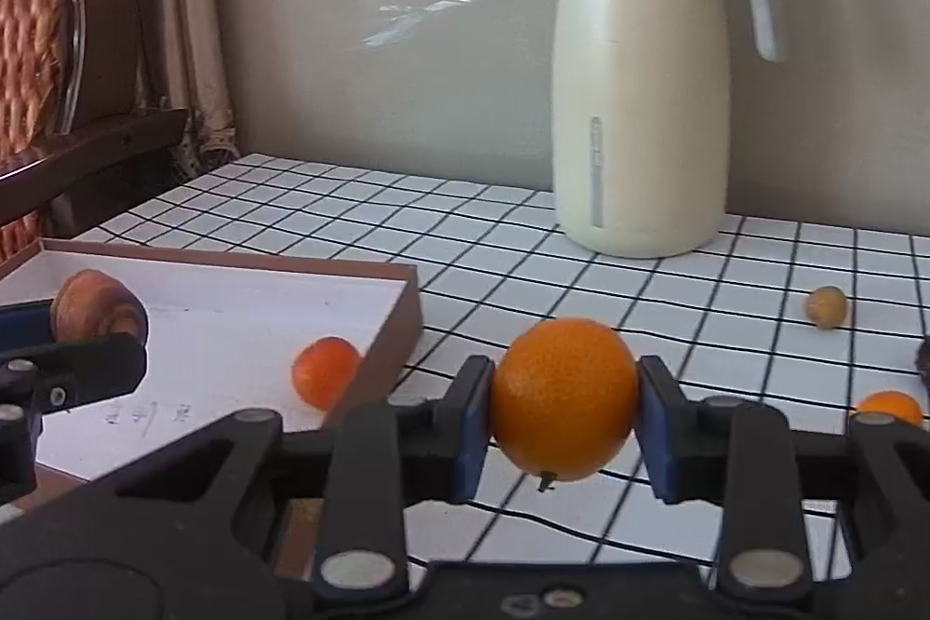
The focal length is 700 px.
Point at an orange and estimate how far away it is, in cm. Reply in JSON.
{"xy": [563, 405], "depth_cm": 12.3}
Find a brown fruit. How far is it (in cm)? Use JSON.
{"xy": [93, 304], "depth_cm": 17.5}
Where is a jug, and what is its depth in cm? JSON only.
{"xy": [640, 86], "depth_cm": 46.8}
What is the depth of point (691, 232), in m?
0.512
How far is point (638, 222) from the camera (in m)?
0.498
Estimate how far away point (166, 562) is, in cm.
5.1
